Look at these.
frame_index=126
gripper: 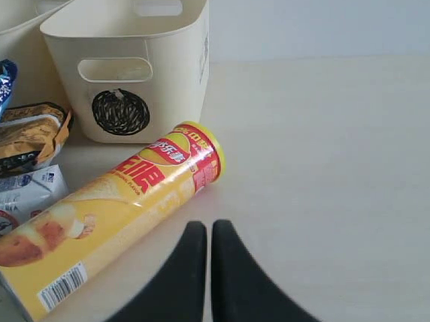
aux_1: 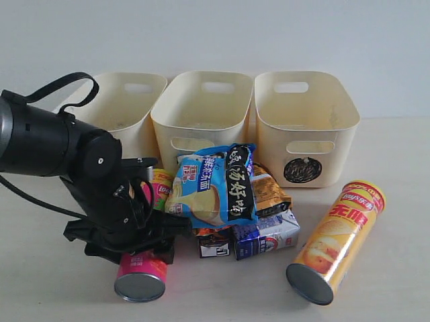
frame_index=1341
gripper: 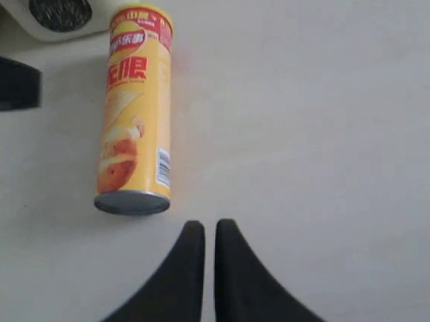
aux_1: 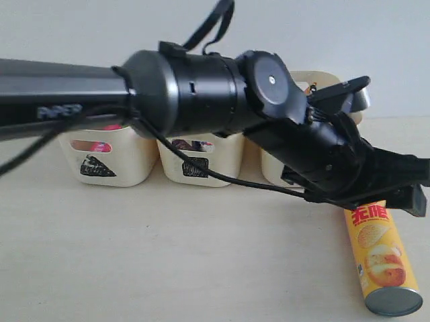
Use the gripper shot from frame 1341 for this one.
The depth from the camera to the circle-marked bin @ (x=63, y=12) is 42.4 cm.
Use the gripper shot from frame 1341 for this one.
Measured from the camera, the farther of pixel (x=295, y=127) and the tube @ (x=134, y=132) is pixel (x=295, y=127).
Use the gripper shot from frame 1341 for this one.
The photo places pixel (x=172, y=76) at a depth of 42.9 cm.
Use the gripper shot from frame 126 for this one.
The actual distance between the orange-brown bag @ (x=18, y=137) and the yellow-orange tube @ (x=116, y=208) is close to 14.5 cm.
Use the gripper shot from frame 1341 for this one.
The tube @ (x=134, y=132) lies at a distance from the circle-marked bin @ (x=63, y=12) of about 20.2 cm.
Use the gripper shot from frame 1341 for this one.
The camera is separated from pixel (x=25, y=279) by 36.1 cm.
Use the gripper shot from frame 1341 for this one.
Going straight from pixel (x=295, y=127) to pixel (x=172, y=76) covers 15.5 cm.
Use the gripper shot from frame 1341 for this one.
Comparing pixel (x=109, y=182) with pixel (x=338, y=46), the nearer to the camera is pixel (x=109, y=182).
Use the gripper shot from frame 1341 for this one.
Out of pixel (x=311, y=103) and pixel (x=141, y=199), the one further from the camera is pixel (x=311, y=103).
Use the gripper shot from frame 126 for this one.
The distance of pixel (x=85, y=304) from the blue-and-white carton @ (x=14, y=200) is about 11.2 cm.
